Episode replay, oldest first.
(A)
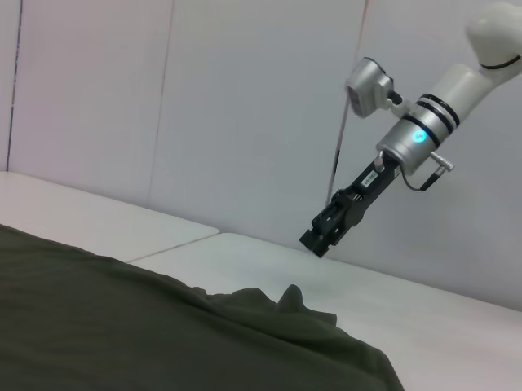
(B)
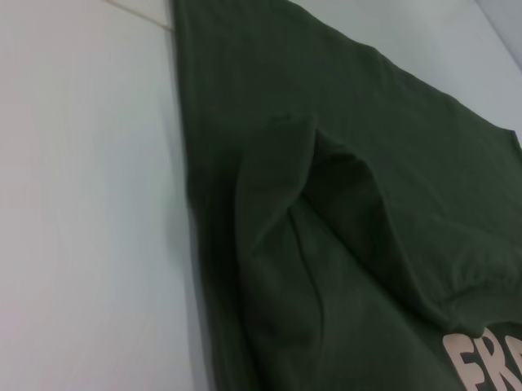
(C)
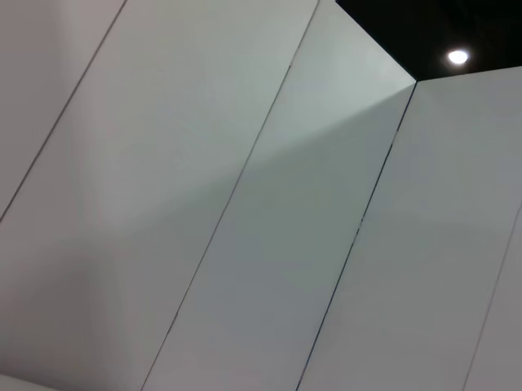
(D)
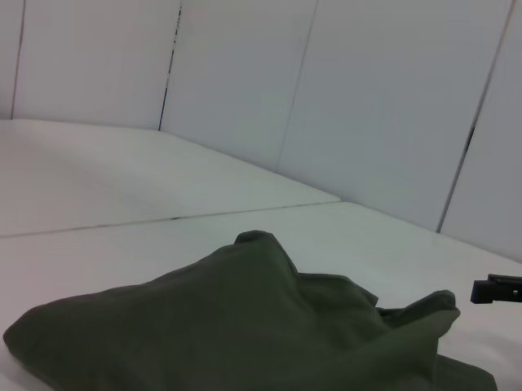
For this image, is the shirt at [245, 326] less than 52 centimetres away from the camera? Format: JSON {"value": true}
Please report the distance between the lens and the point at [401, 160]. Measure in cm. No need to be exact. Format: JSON {"value_cm": 94}
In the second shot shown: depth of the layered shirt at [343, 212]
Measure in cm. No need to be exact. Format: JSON {"value_cm": 30}
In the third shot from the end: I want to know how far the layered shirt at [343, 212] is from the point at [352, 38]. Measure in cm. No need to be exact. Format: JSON {"value_cm": 27}
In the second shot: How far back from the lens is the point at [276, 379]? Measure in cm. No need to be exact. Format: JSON {"value_cm": 21}
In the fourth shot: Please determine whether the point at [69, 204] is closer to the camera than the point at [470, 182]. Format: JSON {"value": true}
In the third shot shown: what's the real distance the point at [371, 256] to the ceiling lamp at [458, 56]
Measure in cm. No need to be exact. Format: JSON {"value_cm": 267}
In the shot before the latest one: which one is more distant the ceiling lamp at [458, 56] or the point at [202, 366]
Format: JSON {"value": "ceiling lamp at [458, 56]"}
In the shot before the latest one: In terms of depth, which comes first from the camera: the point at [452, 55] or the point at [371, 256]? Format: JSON {"value": "point at [371, 256]"}
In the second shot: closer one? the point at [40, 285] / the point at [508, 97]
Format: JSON {"value": "point at [40, 285]"}
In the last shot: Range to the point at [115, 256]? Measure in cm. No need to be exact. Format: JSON {"value_cm": 48}
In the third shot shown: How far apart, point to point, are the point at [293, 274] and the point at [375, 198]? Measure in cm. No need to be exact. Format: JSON {"value_cm": 30}
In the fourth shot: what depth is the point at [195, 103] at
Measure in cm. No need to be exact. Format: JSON {"value_cm": 122}
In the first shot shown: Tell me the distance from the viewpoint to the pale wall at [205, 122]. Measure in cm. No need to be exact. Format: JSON {"value_cm": 96}
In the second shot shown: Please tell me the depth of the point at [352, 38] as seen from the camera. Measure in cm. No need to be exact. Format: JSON {"value_cm": 50}
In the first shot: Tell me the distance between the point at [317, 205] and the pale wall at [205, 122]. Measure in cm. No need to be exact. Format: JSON {"value_cm": 27}
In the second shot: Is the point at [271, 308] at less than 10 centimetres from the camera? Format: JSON {"value": false}
